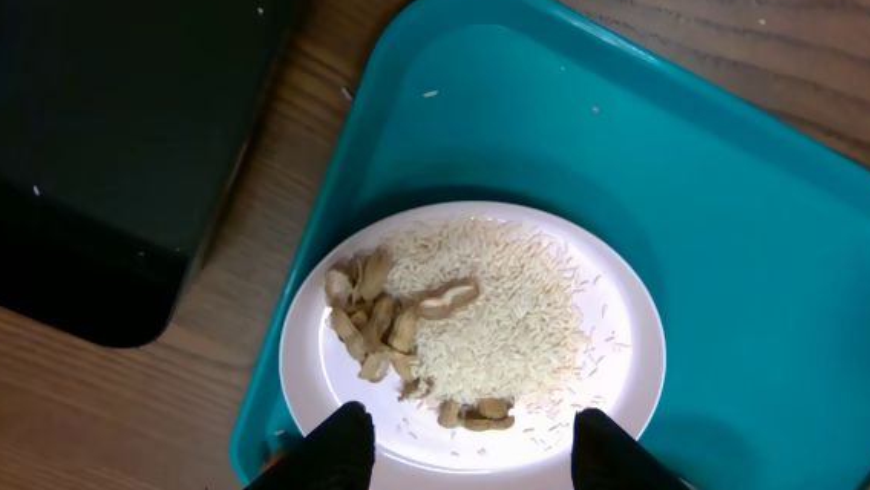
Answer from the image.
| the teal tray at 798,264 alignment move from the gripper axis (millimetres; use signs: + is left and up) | -157, -38 |
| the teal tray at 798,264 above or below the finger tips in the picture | above |
